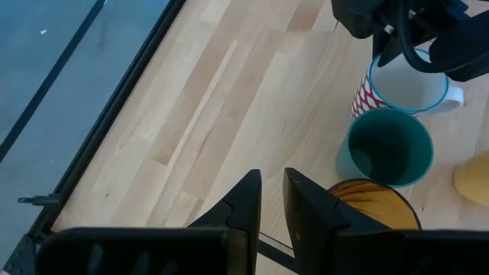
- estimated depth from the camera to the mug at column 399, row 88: 30.7 cm
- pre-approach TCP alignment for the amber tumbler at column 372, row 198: Right: 11.2 cm, then down: 8.0 cm
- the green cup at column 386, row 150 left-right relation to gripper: Right
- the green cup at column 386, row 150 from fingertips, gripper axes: Right: 17.7 cm, then down: 7.0 cm, then forward: 21.0 cm
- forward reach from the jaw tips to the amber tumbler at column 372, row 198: 11.0 cm
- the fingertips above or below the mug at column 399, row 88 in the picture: Below
